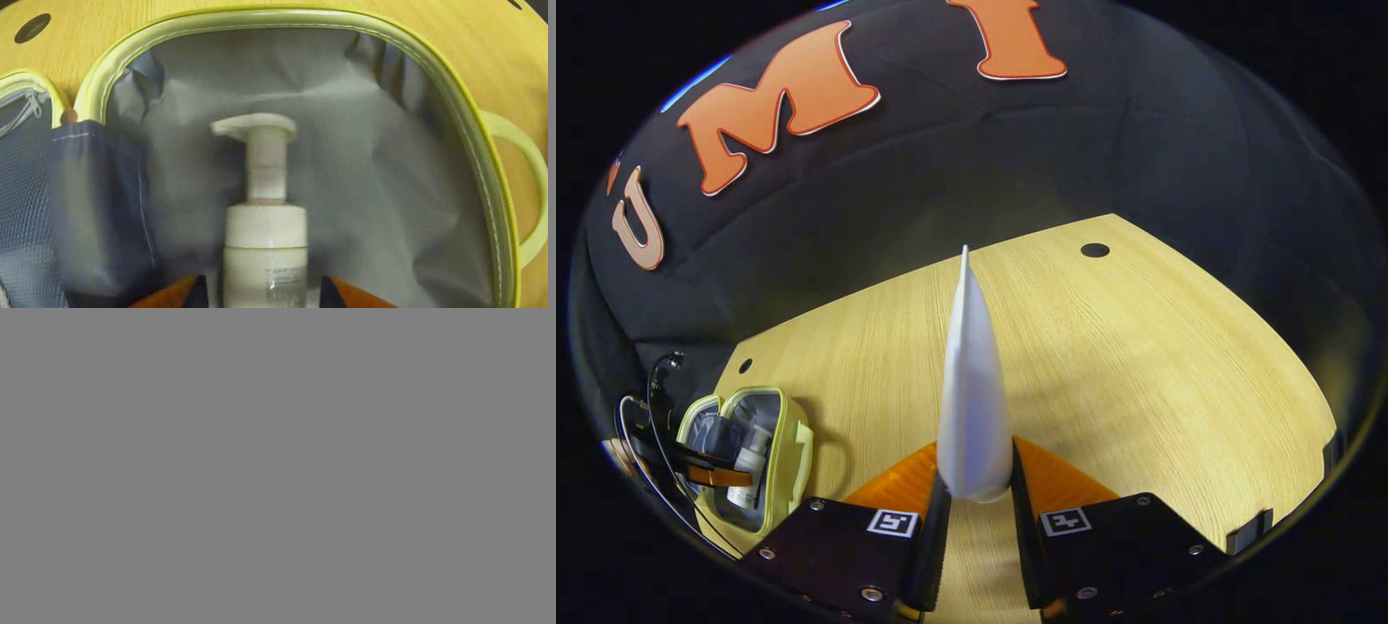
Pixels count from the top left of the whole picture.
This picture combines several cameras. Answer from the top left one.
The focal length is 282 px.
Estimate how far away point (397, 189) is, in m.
0.183
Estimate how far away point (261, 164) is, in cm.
15.0
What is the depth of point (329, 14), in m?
0.156
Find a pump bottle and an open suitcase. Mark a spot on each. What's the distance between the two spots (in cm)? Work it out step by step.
Pump bottle: at (264, 288), depth ≈ 12.8 cm
Open suitcase: at (308, 19), depth ≈ 15.8 cm
Gap in the image plane ≈ 17.9 cm
Depth gap = 15.8 − 12.8 = 3.0 cm
Total distance = √(gap in the image plane² + depth gap²) = √(17.9² + 3.0²) = 18.1 cm
